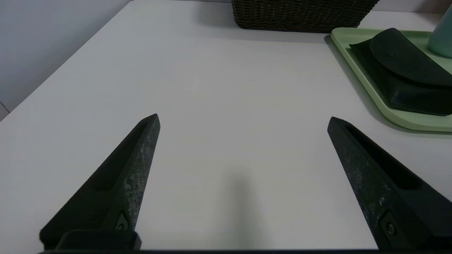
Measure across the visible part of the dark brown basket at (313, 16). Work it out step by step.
Actual span ≈ 23.6 cm
Opposite edges: (234, 16), (364, 16)
Span in pixels = 364 - 234 = 130 px
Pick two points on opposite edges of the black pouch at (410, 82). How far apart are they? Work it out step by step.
Actual span ≈ 16.1 cm
Opposite edges: (361, 42), (448, 114)
Span in pixels = √((448 - 361)² + (114 - 42)²) = 113 px
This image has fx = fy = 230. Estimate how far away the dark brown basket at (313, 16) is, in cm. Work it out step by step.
Depth = focal length × actual span / span in pixels = 230 × 23.6 / 130 = 41.8 cm
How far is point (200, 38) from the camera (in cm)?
40.0
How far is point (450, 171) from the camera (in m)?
0.21
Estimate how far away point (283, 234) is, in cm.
16.7
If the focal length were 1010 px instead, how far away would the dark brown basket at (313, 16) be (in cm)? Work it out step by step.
Depth = focal length × actual span / span in pixels = 1010 × 23.6 / 130 = 183.4 cm
